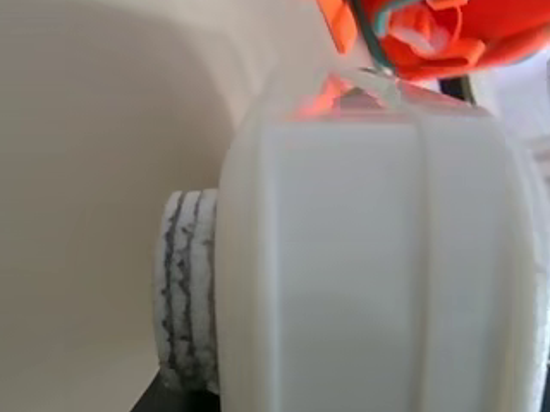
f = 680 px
point (171,18) z distance from camera: 176 millimetres
point (195,36) depth (from camera): 187 millimetres
shallower of point (466,277) and point (313,45): point (466,277)
depth of point (143,411): 69 millimetres
range to the box seen at (373,304): 57 millimetres
camera range to point (219,375): 67 millimetres
point (464,380) z distance from camera: 56 millimetres
